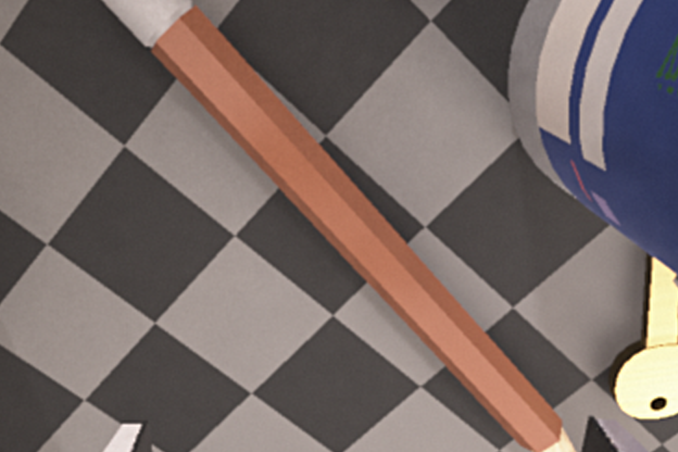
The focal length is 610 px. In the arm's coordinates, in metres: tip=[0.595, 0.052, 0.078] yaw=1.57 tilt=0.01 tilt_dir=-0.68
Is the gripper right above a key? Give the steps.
Key: pixel (656, 354)
Where the gripper would land: (357, 364)
Offset right in the image ≈ 0.062 m
Offset up in the image ≈ 0.004 m
Image right, in the arm's axes = (cos(yaw), sin(yaw)) = (cos(1.57), sin(1.57)) = (0.001, 1.000)
Image up, in the arm's axes = (-sin(yaw), cos(yaw)) = (-1.000, 0.001)
Move = offset right × image right + offset up × image up = 0.062 × (0.001, 1.000) + 0.004 × (-1.000, 0.001) = (-0.004, 0.062) m
New position = tip + move = (0.595, 0.052) + (-0.004, 0.062) = (0.591, 0.114) m
Length of the move = √((-0.004)² + 0.062²) = 0.062 m
Lined up (within 0.02 m)? 0.062 ≥ 0.02, so no
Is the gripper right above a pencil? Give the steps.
Pencil: pixel (321, 191)
Where the gripper would land: (357, 364)
Offset right in the image ≈ -0.008 m
Offset up in the image ≈ 0.042 m
Image right, in the arm's axes = (cos(yaw), sin(yaw)) = (cos(1.57), sin(1.57)) = (0.001, 1.000)
Image up, in the arm's axes = (-sin(yaw), cos(yaw)) = (-1.000, 0.001)
Move = offset right × image right + offset up × image up = -0.008 × (0.001, 1.000) + 0.042 × (-1.000, 0.001) = (-0.042, -0.008) m
New position = tip + move = (0.595, 0.052) + (-0.042, -0.008) = (0.553, 0.044) m
Length of the move = √((-0.042)² + (-0.008)²) = 0.043 m
Lined up (within 0.02 m)? 0.043 ≥ 0.02, so no
